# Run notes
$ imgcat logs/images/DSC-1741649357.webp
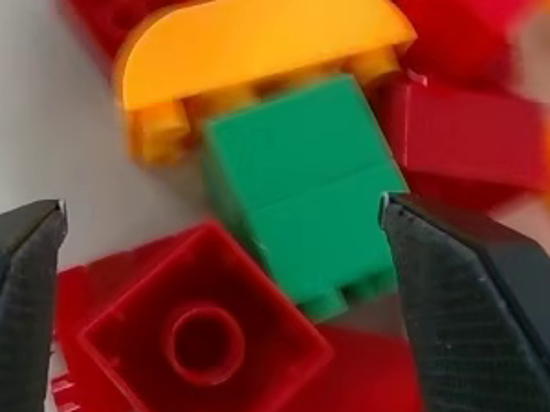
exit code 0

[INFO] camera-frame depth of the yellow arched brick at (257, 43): 14.0 cm
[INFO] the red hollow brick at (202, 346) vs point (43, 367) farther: the red hollow brick at (202, 346)
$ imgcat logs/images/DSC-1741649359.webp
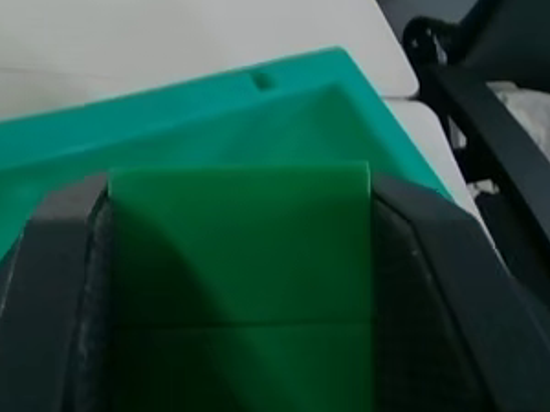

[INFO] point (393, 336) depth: 8.2 cm
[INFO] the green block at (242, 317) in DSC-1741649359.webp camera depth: 8.7 cm
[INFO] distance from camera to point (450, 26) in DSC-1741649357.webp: 14.3 cm
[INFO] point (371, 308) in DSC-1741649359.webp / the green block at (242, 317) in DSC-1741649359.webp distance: 1.5 cm
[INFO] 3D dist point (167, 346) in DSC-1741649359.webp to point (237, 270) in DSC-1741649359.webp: 1.3 cm
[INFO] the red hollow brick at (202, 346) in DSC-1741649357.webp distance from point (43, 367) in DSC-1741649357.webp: 3.9 cm
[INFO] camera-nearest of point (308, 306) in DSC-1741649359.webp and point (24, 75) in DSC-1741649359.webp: point (308, 306) in DSC-1741649359.webp
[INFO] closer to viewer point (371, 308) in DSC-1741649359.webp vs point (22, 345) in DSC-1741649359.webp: point (22, 345) in DSC-1741649359.webp
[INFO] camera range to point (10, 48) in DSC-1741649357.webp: 15.6 cm
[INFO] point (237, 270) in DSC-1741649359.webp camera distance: 8.7 cm
